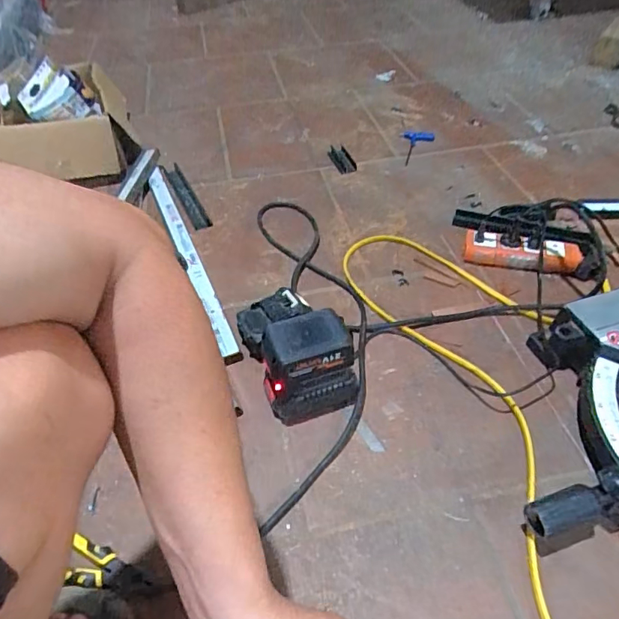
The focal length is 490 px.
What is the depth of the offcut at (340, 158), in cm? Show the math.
Edge pixels: (331, 145), (351, 173)
Physical size ≈ 8.1 cm
Size in the image = √((351 − 331)² + (173 − 145)²) = 34 px
Distance from the camera = focal length × physical size / size in the image = 490 × 8.1 / 34 = 116.7 cm
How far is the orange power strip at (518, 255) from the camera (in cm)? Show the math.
Edge pixels: (463, 245), (582, 261)
Physical size ≈ 21.8 cm
Size in the image = √((582 − 463)² + (261 − 245)²) = 120 px
Distance from the camera = focal length × physical size / size in the image = 490 × 21.8 / 120 = 89.0 cm
